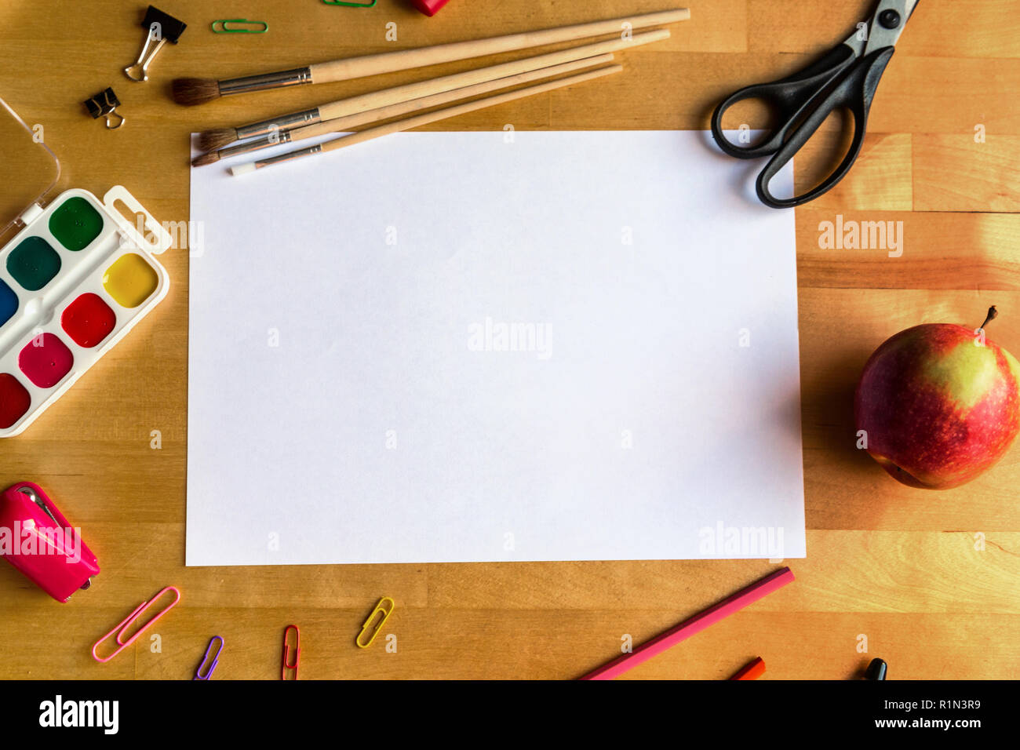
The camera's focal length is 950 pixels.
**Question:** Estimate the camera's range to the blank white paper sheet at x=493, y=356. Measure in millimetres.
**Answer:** Approximately 456 mm.

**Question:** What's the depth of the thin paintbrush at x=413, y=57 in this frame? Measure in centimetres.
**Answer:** It's roughly 45.3 cm from the lens.

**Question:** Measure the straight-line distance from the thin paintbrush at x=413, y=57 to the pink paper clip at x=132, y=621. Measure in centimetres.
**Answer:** ~30.0 cm

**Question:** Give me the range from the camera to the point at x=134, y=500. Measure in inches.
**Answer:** Roughly 17.7 in.

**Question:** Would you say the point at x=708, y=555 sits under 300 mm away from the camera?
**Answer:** no

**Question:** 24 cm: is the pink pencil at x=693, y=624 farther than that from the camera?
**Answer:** yes

